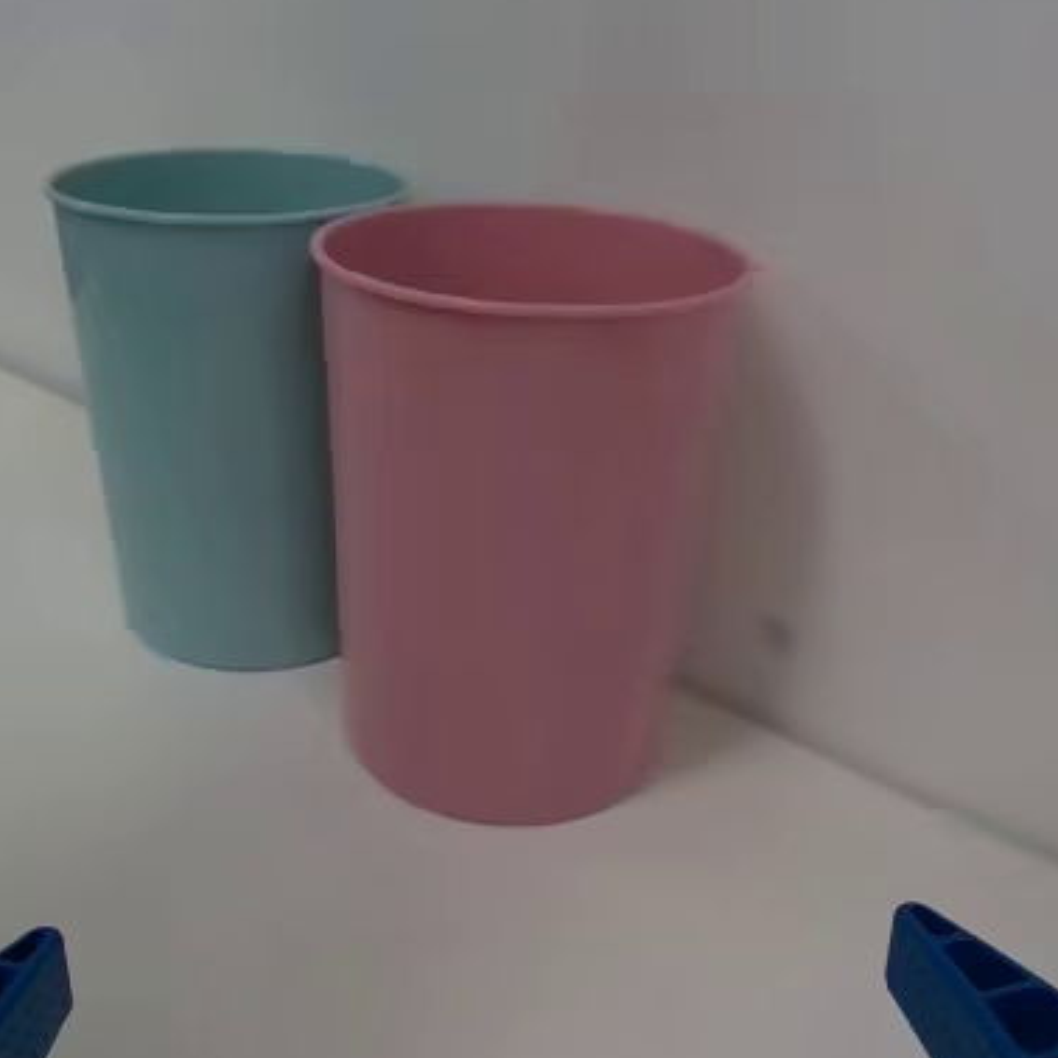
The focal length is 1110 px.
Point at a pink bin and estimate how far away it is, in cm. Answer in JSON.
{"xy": [524, 516], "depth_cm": 38.6}
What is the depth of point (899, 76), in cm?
38.5
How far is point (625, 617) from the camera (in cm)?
42.1
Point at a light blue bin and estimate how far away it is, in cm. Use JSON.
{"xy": [222, 404], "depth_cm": 47.5}
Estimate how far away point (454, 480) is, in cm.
38.3
